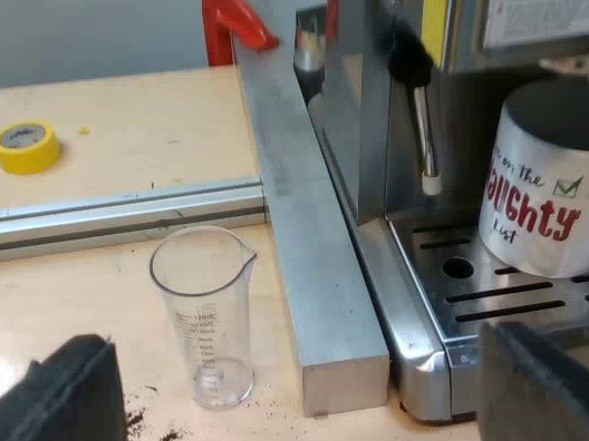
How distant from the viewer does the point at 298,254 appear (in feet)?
1.49

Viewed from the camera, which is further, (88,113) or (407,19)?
(88,113)

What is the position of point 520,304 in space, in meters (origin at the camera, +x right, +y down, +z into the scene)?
(0.133, 0.050, 0.404)

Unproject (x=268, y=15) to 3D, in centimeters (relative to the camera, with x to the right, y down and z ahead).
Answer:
(-2.8, -21.9, 72.6)

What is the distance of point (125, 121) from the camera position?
68.8cm

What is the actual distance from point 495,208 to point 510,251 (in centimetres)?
2.8

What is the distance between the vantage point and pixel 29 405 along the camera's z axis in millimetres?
91

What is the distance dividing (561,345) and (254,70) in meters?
0.39

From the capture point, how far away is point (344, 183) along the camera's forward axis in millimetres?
503

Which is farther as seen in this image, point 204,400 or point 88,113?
point 88,113

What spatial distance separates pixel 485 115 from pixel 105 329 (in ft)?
0.98

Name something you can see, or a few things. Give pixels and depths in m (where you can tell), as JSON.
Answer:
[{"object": "measuring glass", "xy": [204, 313]}, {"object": "espresso machine", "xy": [363, 79], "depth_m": 0.408}, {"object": "table", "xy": [84, 135], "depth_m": 0.672}]

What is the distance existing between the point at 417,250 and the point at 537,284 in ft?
0.24

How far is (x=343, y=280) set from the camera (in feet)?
1.43

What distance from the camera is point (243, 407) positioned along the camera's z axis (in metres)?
0.43

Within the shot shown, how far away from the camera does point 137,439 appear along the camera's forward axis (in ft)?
1.36

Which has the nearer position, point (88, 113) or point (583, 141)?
point (583, 141)

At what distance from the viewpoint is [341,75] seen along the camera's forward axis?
46.7cm
